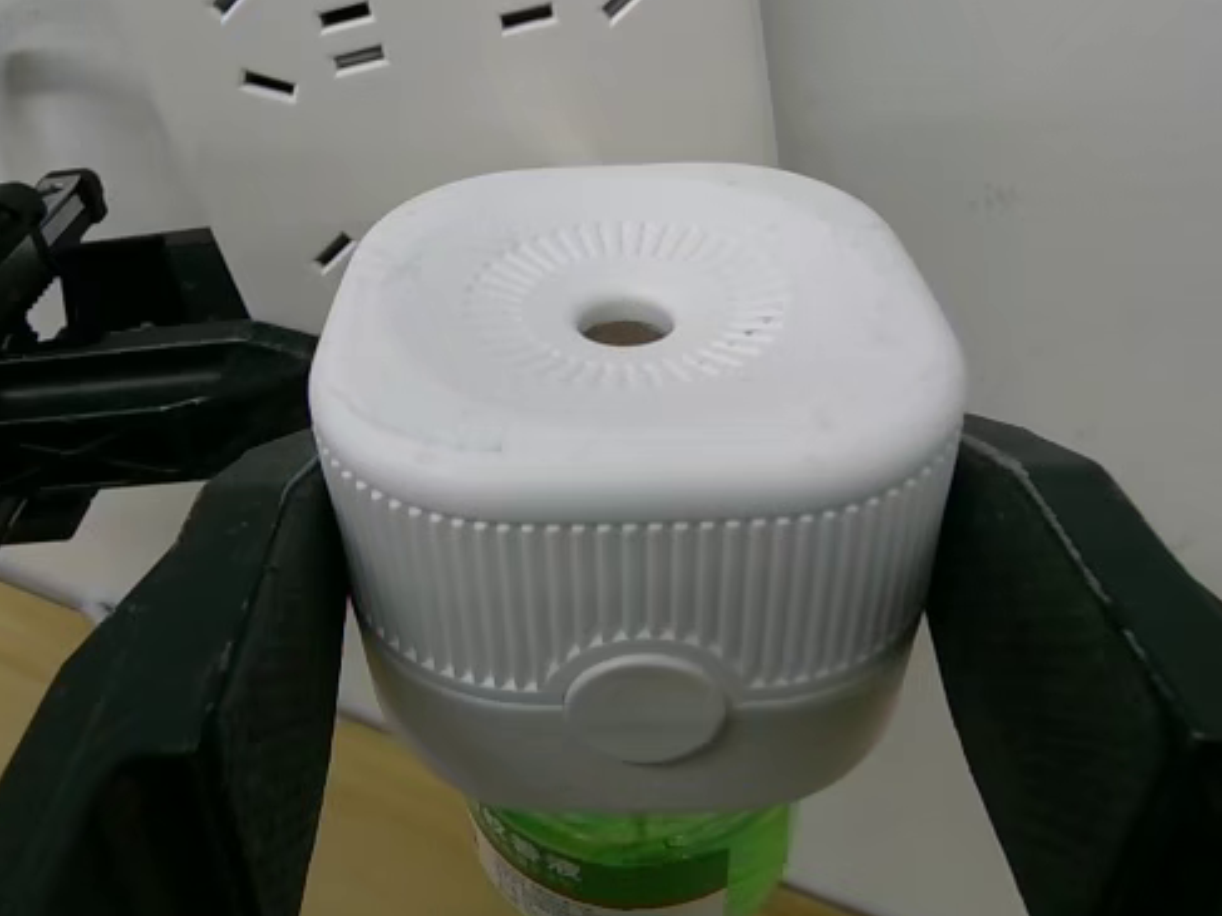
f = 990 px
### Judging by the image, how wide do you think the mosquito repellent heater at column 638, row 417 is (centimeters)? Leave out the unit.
5.0

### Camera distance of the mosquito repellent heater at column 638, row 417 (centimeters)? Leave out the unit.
7.4

